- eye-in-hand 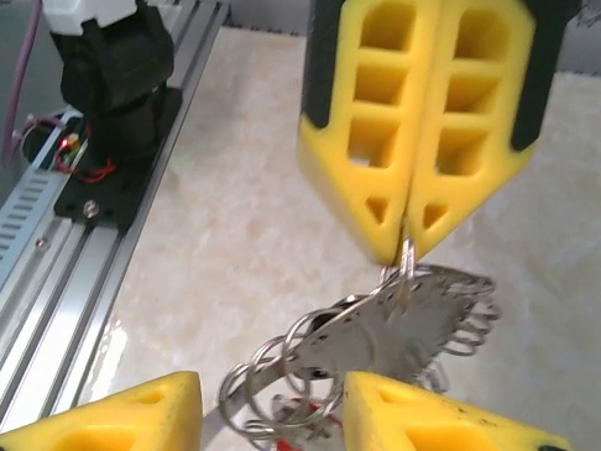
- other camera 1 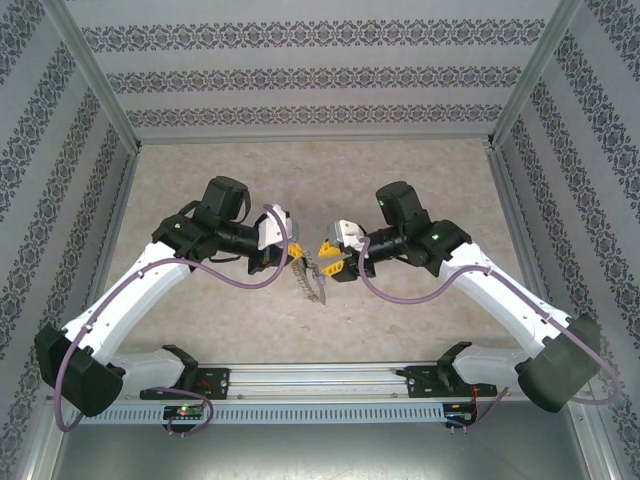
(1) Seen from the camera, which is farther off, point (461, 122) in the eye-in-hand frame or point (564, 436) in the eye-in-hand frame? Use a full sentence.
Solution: Between point (461, 122) in the eye-in-hand frame and point (564, 436) in the eye-in-hand frame, the greater distance from the camera belongs to point (564, 436) in the eye-in-hand frame.
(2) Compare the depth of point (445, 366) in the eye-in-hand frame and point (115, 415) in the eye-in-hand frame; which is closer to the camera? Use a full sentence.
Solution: Weighing point (445, 366) in the eye-in-hand frame against point (115, 415) in the eye-in-hand frame for camera distance, the nearer is point (115, 415) in the eye-in-hand frame.
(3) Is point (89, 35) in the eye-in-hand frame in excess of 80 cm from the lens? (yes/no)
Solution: no
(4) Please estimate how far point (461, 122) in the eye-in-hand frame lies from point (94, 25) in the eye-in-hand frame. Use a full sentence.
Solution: The direct distance between point (461, 122) in the eye-in-hand frame and point (94, 25) in the eye-in-hand frame works out to 32.8 cm.
